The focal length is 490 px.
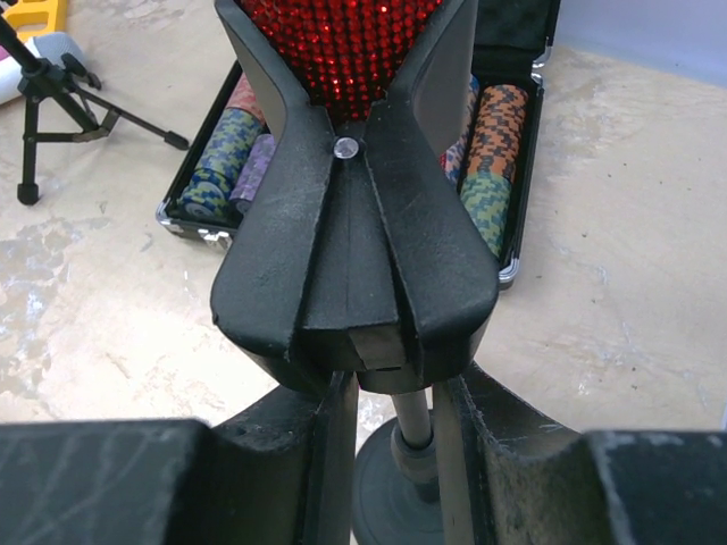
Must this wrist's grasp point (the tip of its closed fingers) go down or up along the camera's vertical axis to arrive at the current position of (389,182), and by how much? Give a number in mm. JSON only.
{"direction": "up", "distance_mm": 44}

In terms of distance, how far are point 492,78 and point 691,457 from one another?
1.487 ft

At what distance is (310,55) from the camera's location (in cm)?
10.2

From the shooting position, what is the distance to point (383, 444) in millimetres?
336

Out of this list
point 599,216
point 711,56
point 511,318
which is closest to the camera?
point 511,318

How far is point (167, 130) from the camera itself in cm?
52.2

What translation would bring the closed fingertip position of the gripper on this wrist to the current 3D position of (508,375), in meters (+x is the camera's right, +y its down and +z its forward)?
(0.097, 0.047, 0.206)

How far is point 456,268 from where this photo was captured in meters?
0.074

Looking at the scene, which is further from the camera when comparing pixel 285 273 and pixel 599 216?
pixel 599 216

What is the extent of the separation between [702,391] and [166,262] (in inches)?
17.29

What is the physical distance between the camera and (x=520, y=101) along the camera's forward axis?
410 mm

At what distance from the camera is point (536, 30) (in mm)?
420

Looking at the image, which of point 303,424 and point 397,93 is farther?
point 397,93

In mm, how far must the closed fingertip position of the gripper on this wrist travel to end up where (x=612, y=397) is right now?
257

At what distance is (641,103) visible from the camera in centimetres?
43.9

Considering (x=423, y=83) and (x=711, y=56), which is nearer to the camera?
(x=423, y=83)

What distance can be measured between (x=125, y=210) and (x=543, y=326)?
0.394m

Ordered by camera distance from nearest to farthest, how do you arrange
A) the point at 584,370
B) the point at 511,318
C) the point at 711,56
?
the point at 584,370, the point at 511,318, the point at 711,56

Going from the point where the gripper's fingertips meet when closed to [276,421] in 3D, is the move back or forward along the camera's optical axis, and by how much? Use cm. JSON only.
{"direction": "back", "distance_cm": 6.8}

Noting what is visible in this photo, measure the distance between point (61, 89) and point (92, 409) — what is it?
0.915 ft

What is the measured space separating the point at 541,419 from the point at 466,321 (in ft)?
0.076

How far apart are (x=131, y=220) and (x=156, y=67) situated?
0.203 meters

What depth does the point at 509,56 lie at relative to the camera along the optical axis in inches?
17.14

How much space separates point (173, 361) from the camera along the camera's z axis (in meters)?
0.406

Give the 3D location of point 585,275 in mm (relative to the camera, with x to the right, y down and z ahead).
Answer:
(176, 2, 376)

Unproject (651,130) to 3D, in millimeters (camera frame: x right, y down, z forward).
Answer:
(260, -129, 425)

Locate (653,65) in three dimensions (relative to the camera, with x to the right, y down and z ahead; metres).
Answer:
(0.283, -0.203, 0.459)
